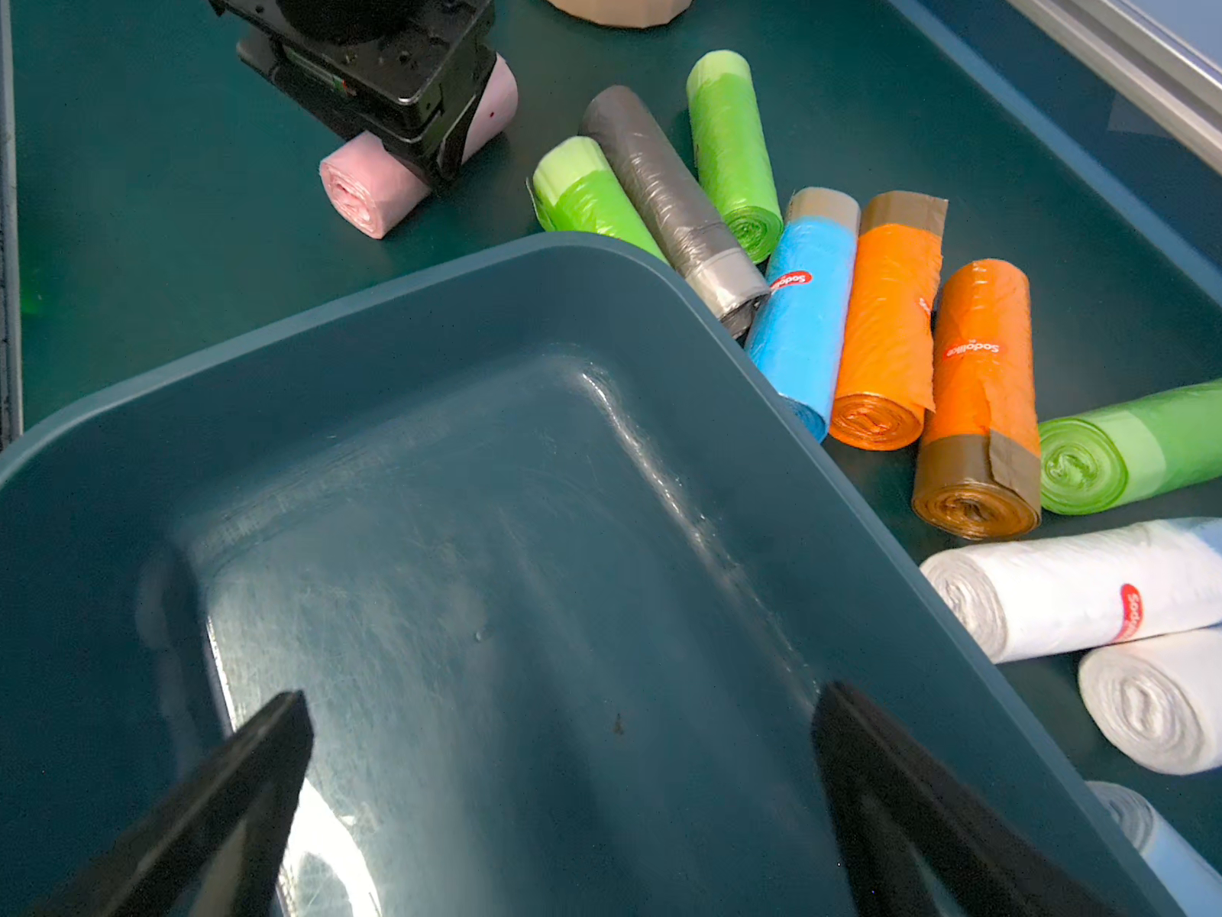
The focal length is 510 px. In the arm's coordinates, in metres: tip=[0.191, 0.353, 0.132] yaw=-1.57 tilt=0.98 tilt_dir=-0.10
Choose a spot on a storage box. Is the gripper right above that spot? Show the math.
Storage box: at (483, 515)
Where the gripper would land: (508, 739)
Error right in the image ≈ -0.015 m
Error up in the image ≈ 0.082 m
Image right, in the arm's axes = (cos(yaw), sin(yaw)) = (cos(-1.57), sin(-1.57)) = (0.001, -1.000)
Image up, in the arm's axes = (-sin(yaw), cos(yaw)) = (1.000, 0.001)
Move = error right × image right + error up × image up = -0.015 × (0.001, -1.000) + 0.082 × (1.000, 0.001) = (0.082, 0.015) m
Target = tip + move = (0.191, 0.353) + (0.082, 0.015) = (0.273, 0.368) m
Length of the move = √(0.082² + 0.015²) = 0.083 m
Lined up (within 0.02 m)? 0.083 ≥ 0.02, so no
